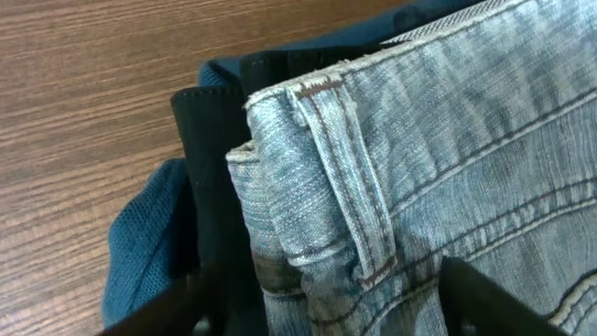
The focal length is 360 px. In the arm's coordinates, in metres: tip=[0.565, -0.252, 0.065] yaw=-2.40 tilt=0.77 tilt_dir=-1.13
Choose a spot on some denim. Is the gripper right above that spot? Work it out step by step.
Denim: at (488, 147)
Going straight down, the gripper lands at: (297, 262)
Gap right in the picture ≈ 0.042 m
Gap up in the picture ≈ 0.034 m
Picture right, in the arm's axes = (cos(yaw), sin(yaw)) = (cos(-2.40), sin(-2.40)) = (-0.737, -0.675)
Picture up, in the arm's axes = (-sin(yaw), cos(yaw)) = (0.675, -0.737)
Move = gap right × picture right + gap up × picture up = 0.042 × (-0.737, -0.675) + 0.034 × (0.675, -0.737) = (-0.008, -0.053) m
New position = tip + move = (0.565, -0.252) + (-0.008, -0.053) = (0.557, -0.305) m
Length of the move = √((-0.008)² + (-0.053)²) = 0.054 m
Lined up (within 0.02 m)? 0.054 ≥ 0.02, so no
